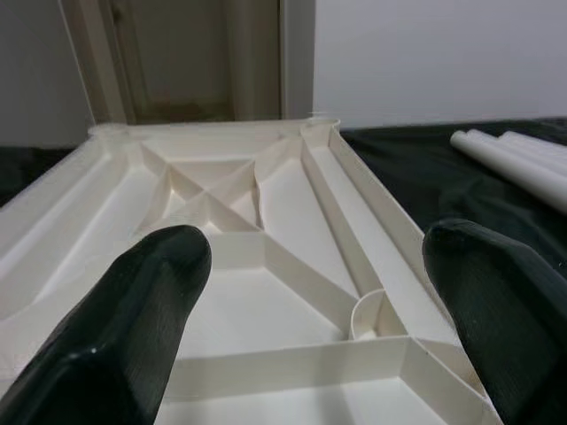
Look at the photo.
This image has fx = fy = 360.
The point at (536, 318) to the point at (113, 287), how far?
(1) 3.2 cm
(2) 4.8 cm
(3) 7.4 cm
3
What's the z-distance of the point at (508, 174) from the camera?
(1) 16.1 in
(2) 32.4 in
1
